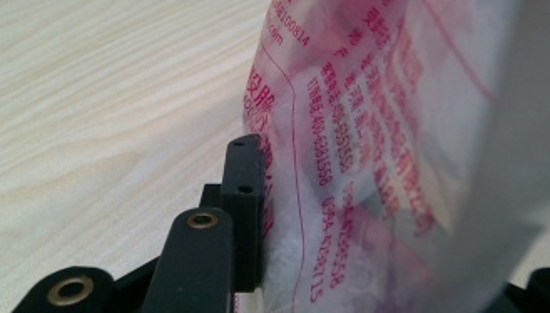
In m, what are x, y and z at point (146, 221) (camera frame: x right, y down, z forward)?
(-0.052, 0.026, 0.143)

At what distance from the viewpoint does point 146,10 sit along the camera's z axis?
23.1 centimetres

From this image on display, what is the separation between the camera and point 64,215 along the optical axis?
142 mm

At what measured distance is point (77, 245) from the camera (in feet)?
0.442

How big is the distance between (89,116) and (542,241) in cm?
20.9

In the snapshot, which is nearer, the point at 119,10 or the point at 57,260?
the point at 57,260

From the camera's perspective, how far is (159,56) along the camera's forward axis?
8.05 inches

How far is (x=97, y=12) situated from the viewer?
8.91 inches

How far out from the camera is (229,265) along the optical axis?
6.3 cm

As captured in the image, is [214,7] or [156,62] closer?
[156,62]

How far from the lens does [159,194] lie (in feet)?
0.494

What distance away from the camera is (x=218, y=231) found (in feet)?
0.238

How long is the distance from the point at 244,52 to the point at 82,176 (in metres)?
0.111

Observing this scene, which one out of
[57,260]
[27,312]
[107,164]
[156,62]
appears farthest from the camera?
[156,62]

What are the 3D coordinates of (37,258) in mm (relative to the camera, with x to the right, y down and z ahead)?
(-89, 38, 130)

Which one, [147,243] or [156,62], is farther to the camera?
[156,62]

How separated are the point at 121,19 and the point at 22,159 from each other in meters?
0.111

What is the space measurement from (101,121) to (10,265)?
7.3 cm

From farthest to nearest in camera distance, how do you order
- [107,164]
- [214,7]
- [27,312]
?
[214,7] > [107,164] > [27,312]

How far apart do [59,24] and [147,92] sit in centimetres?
8.6

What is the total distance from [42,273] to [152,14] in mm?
167

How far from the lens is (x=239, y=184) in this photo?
88 millimetres

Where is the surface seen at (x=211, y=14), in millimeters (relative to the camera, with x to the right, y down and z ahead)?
(-41, -91, 233)
